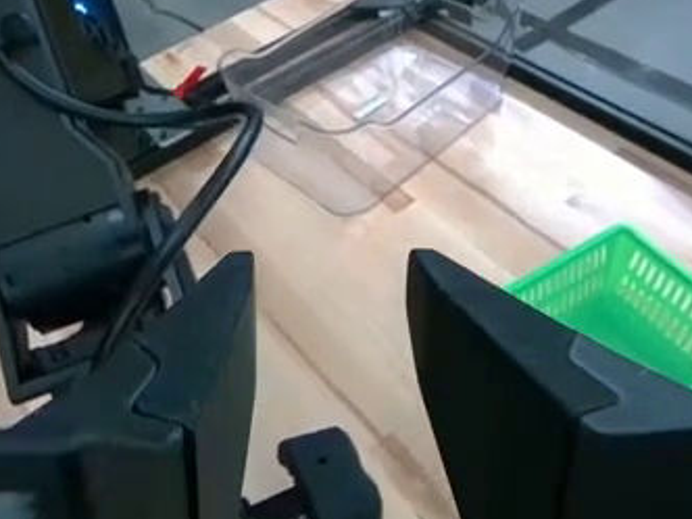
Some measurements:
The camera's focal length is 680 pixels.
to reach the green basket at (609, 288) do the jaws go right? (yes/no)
Yes.

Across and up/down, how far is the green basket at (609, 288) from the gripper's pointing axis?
Right: 22.5 cm, down: 19.4 cm.

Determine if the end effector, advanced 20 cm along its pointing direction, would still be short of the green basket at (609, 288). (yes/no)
Yes.

